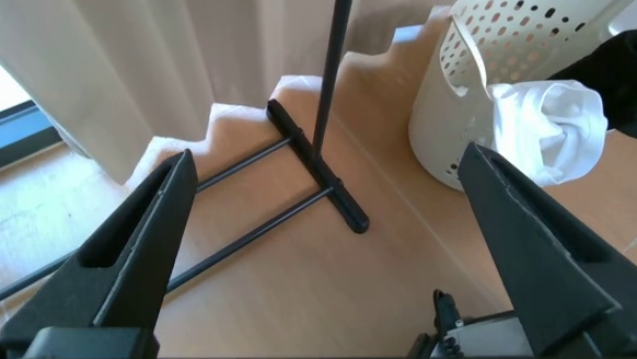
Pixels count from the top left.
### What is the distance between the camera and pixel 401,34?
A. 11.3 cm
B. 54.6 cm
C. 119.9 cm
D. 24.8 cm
C. 119.9 cm

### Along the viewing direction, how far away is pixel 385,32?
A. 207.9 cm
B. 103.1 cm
B. 103.1 cm

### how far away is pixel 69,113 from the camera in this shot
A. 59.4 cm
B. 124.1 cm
A. 59.4 cm

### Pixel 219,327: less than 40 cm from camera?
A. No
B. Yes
A. No

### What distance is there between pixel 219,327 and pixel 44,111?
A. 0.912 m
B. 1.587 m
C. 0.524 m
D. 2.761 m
C. 0.524 m

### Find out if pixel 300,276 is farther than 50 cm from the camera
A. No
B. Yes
B. Yes

